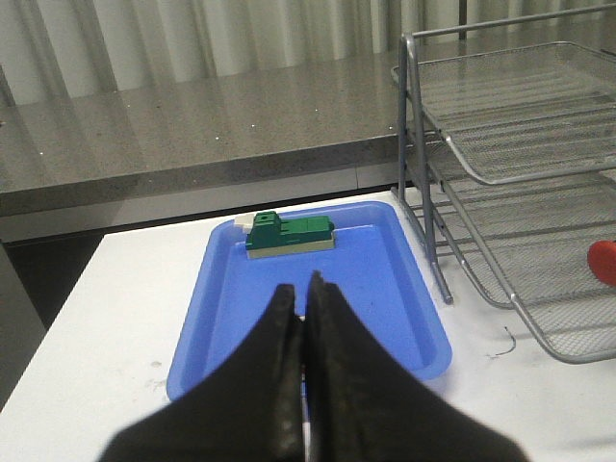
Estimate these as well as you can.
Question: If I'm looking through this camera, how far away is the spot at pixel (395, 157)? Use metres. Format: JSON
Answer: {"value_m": 0.744}

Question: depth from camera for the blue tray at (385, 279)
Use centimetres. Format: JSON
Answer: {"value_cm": 55.8}

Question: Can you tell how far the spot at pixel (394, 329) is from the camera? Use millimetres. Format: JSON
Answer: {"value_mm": 487}

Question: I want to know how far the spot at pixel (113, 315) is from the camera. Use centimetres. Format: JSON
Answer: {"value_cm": 57.5}

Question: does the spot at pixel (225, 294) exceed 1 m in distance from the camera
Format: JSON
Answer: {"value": false}

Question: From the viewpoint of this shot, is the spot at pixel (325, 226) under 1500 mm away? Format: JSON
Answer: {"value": true}

